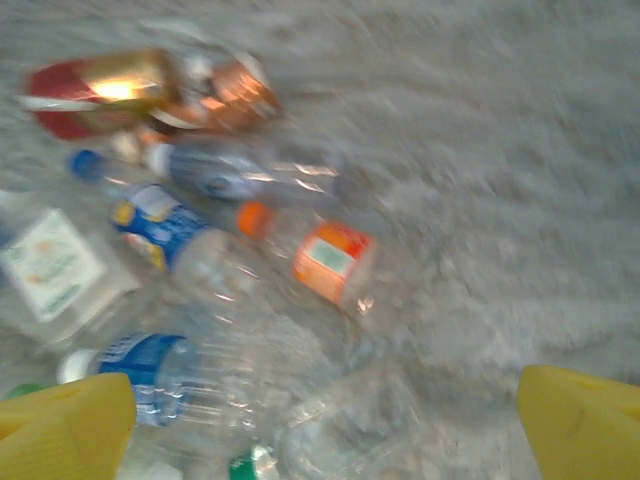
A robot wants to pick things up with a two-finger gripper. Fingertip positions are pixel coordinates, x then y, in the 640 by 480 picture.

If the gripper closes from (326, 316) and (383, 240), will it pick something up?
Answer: Yes

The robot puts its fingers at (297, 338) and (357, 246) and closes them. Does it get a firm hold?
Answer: No

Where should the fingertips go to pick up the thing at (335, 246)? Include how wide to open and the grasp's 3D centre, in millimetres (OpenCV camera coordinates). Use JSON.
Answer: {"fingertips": [[300, 297], [373, 236]], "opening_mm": 75, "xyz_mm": [13, 21, 310]}

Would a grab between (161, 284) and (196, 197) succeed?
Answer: Yes

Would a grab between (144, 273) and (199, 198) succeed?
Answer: Yes

